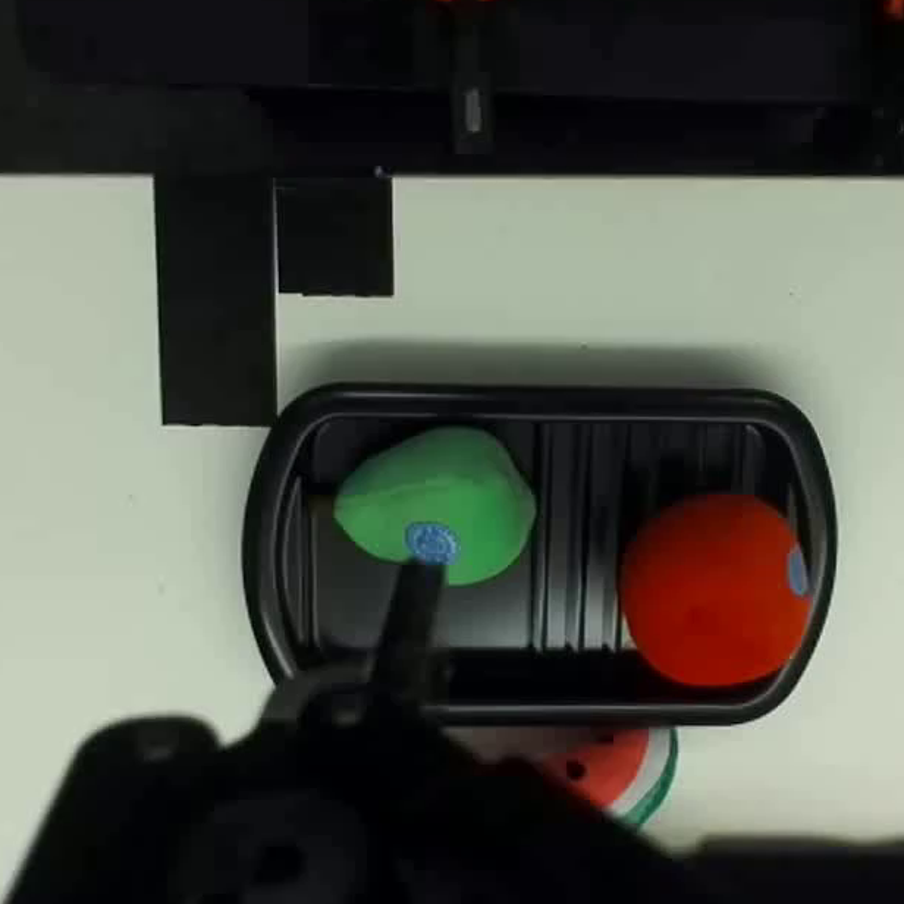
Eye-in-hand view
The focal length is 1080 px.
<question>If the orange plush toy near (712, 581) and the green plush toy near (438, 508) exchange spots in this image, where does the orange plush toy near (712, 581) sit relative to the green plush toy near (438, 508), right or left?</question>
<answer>left</answer>
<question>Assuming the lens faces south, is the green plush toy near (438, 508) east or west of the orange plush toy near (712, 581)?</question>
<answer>east</answer>
